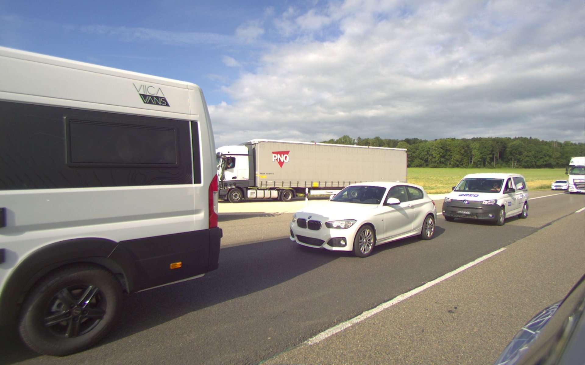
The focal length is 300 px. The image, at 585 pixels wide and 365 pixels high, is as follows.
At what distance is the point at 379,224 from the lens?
6032 millimetres

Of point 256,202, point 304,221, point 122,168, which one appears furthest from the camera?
point 256,202

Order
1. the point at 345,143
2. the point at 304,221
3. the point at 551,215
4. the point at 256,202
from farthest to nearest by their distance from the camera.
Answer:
the point at 345,143, the point at 256,202, the point at 551,215, the point at 304,221

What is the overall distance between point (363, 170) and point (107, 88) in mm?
22318

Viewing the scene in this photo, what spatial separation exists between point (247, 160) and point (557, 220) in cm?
1542

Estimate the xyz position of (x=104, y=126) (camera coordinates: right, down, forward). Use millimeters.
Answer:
(-1675, -459, 2757)

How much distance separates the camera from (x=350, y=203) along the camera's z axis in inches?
250

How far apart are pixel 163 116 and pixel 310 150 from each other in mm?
18897

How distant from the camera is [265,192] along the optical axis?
66.3 ft

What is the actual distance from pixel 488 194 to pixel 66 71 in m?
11.4

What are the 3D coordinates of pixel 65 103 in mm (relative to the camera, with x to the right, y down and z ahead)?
(-1877, -616, 2549)

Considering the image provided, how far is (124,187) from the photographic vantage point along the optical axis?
281cm

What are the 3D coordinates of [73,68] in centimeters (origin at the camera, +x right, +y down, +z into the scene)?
(-186, -92, 262)

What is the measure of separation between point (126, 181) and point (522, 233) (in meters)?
9.70

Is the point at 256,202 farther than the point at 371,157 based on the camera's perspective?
No

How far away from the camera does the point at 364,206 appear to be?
237 inches

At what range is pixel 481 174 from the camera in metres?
11.5

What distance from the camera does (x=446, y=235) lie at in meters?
8.04

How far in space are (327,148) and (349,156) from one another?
2.04 m

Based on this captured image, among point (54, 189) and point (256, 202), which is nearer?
point (54, 189)

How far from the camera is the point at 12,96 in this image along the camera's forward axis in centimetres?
233

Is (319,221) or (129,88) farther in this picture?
(319,221)

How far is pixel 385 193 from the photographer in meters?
6.57
